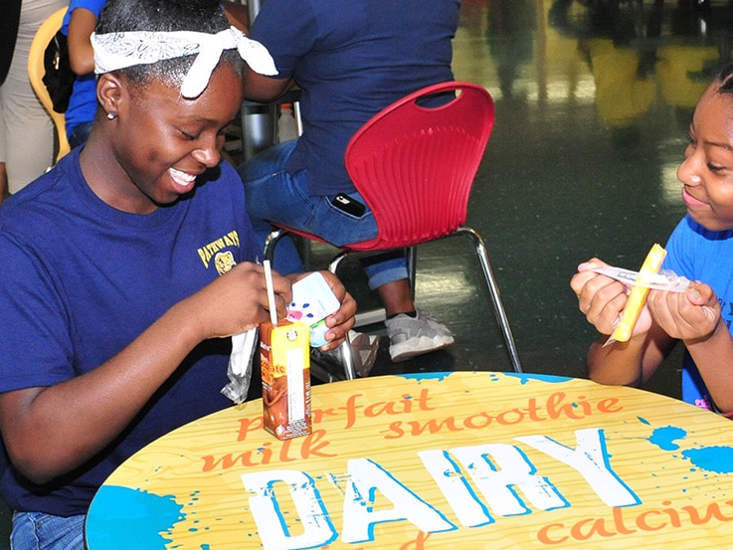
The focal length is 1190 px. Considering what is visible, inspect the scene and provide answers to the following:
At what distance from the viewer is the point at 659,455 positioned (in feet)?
4.72

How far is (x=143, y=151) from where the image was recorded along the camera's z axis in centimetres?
167

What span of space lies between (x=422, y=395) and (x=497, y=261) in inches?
101

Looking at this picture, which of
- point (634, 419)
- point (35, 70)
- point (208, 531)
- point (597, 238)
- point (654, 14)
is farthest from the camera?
point (654, 14)

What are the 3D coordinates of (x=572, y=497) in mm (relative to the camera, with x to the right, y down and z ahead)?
(235, 255, 1344)

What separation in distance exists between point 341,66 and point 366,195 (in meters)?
0.44

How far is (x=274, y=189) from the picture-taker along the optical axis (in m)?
3.18

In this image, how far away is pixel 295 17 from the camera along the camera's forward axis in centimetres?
299

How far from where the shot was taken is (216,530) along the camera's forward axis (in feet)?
4.30

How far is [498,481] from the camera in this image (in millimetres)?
1390

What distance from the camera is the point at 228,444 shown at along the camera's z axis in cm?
152

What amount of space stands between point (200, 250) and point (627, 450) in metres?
0.73

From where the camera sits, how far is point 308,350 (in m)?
1.49

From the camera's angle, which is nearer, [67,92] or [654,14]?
[67,92]

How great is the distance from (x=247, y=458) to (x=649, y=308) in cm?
57

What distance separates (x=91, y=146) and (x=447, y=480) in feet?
2.36

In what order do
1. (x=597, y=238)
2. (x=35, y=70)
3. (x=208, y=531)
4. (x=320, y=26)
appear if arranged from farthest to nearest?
(x=597, y=238) > (x=35, y=70) > (x=320, y=26) > (x=208, y=531)

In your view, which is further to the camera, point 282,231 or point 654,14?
point 654,14

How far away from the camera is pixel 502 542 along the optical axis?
1.26 m

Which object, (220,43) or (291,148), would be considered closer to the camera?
(220,43)

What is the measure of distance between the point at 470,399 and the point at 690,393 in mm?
411

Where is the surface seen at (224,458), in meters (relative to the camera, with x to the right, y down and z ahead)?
(-0.18, 0.23, 1.48)

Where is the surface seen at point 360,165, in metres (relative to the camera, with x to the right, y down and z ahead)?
(-0.01, -0.25, 2.78)
